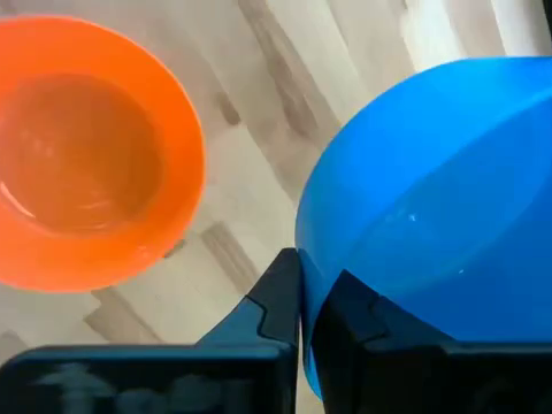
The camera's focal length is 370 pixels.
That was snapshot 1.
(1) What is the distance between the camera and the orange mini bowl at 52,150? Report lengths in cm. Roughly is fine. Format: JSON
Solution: {"result_cm": 19}
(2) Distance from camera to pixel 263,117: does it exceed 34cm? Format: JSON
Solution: {"result": false}
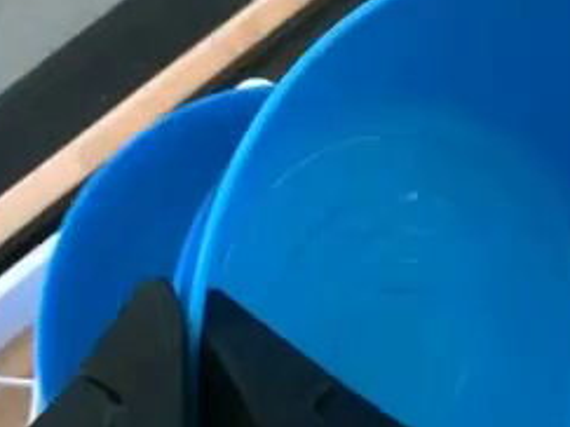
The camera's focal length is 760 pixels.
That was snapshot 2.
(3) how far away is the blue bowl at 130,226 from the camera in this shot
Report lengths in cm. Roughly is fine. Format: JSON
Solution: {"result_cm": 17}
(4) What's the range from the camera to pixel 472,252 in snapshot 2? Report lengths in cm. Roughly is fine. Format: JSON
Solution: {"result_cm": 15}
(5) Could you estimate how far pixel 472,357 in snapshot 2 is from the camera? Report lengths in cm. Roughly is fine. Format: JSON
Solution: {"result_cm": 15}
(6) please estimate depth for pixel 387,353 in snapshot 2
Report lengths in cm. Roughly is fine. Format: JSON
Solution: {"result_cm": 15}
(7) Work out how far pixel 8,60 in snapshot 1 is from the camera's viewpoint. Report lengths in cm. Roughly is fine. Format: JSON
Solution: {"result_cm": 16}
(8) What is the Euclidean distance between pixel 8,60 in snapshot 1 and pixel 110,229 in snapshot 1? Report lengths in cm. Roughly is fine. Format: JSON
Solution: {"result_cm": 9}
